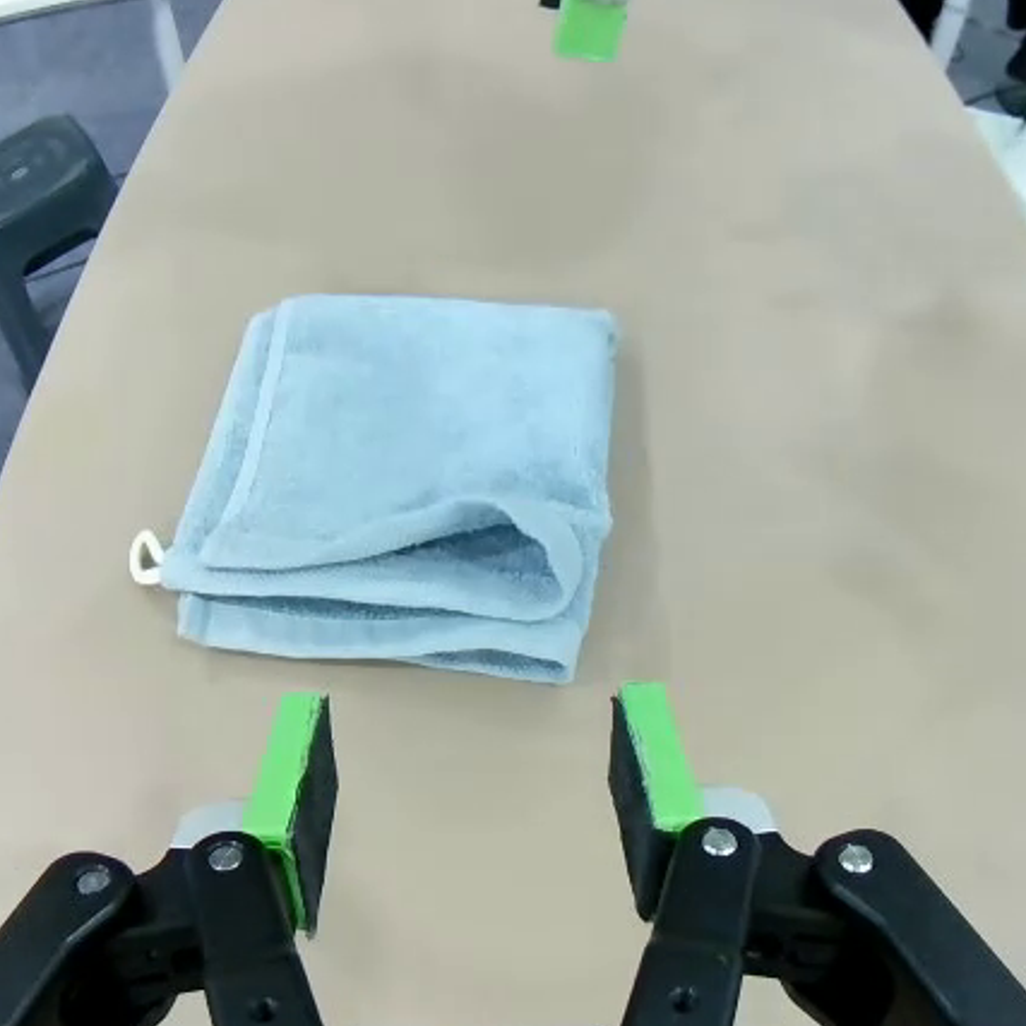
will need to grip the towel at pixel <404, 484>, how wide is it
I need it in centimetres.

18.4 cm.

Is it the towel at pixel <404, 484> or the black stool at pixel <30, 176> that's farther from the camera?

The black stool.

